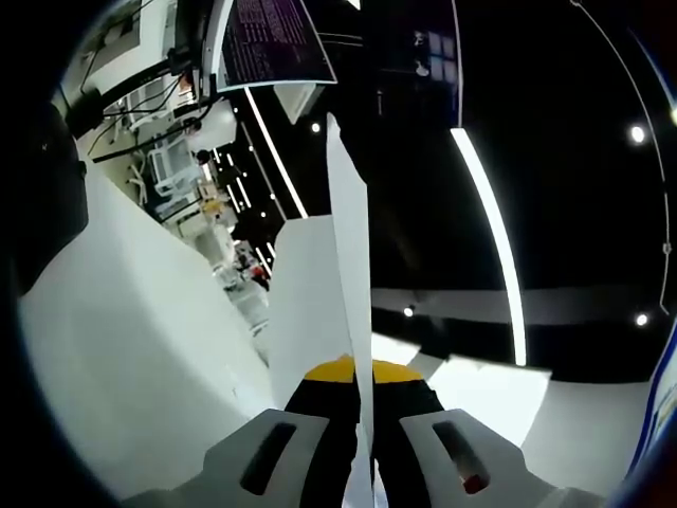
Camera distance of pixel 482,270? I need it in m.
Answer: 2.242
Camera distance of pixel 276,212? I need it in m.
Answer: 5.370
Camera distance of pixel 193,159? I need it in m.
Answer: 1.847
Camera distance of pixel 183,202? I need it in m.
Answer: 2.549
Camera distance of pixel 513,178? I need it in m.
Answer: 1.559
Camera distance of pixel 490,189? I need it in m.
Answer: 1.442
